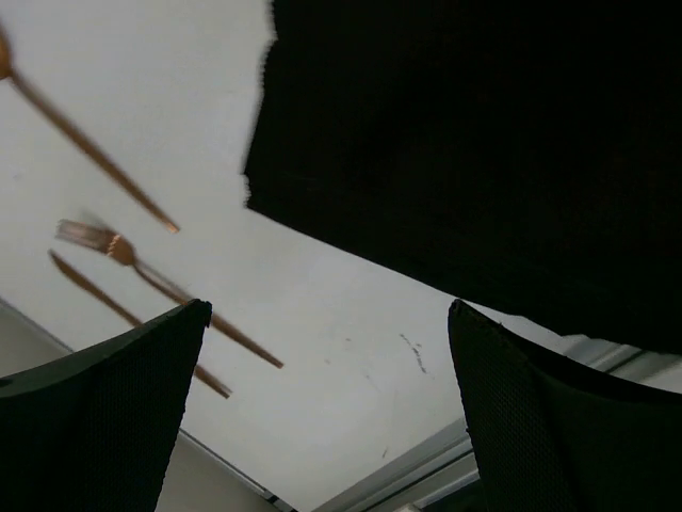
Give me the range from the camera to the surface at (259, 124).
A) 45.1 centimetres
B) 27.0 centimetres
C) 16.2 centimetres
B) 27.0 centimetres
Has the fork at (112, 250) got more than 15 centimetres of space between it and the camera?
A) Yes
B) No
A) Yes
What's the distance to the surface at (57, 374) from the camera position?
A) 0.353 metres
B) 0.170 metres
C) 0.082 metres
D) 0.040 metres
C) 0.082 metres
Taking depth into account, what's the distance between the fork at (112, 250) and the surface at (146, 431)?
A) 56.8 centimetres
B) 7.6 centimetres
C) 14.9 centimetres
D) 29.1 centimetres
D) 29.1 centimetres
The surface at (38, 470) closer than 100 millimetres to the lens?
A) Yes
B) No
A) Yes
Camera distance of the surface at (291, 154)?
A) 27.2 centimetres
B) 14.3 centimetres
A) 27.2 centimetres
